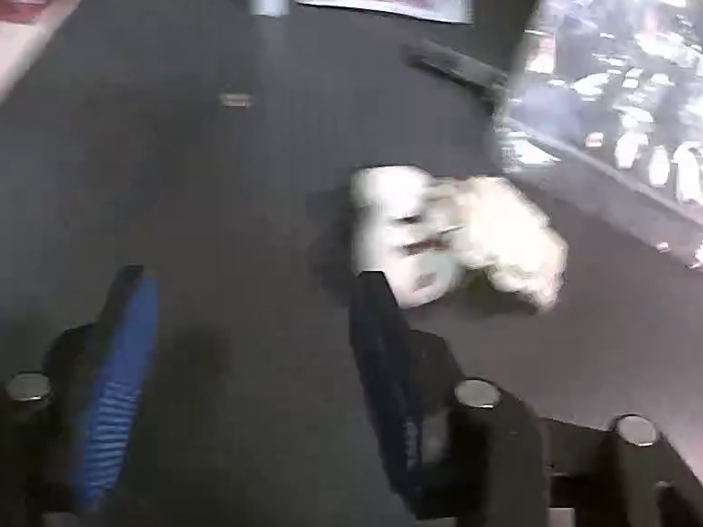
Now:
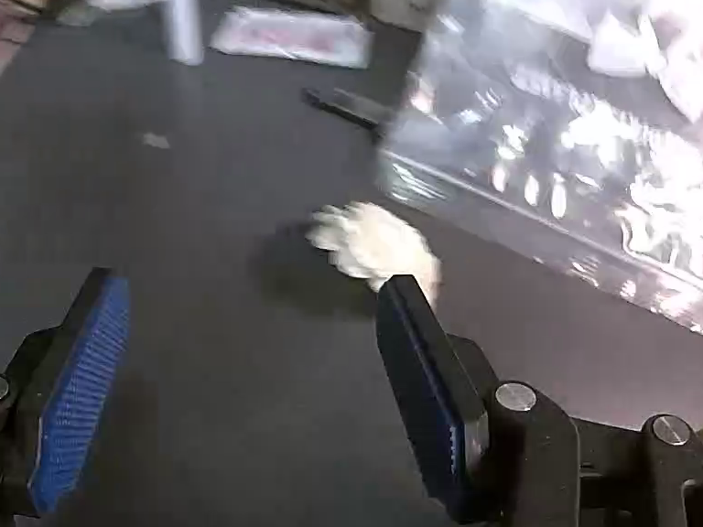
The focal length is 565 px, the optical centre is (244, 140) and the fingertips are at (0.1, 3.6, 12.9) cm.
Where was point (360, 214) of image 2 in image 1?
[473, 189]
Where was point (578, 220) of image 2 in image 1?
out of view
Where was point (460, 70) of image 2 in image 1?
[583, 28]
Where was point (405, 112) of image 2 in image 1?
[522, 73]
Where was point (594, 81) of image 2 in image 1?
out of view
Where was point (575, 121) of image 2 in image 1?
out of view
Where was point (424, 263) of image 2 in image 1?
[546, 246]
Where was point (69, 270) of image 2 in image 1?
[128, 243]
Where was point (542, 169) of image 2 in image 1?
[667, 145]
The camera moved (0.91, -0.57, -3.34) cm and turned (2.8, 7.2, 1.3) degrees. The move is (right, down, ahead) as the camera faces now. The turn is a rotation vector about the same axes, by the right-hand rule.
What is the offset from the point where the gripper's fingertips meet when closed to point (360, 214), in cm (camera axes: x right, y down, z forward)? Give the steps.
Same point in image 1: (473, 189)
Lens distortion: too large to triangulate
Depth ~ 20.6 cm
Right of the camera = (x - centre x) * depth / focal length = (360 - 244) * 20.6 / 565 = 4.2 cm
Down from the camera = (y - centre y) * depth / focal length = (214 - 140) * 20.6 / 565 = 2.7 cm
From the fingertips = (right, down, depth) - fingertips = (4.2, 2.7, 20.6) - (0.1, 3.6, 12.9) = (4.1, -0.9, 7.7) cm
Would the fingertips close on that exact spot? no
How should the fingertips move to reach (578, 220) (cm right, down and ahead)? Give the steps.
Same point in image 1: out of view, so can't triangulate
Depth ~ 21.7 cm
Right of the camera ~ 14.8 cm
Down from the camera ~ 3.6 cm
From the fingertips = (right, down, depth) - fingertips = (14.8, 3.6, 21.7) - (0.1, 3.6, 12.9) = (14.7, 0.0, 8.8) cm
Would the fingertips close on that exact spot? no
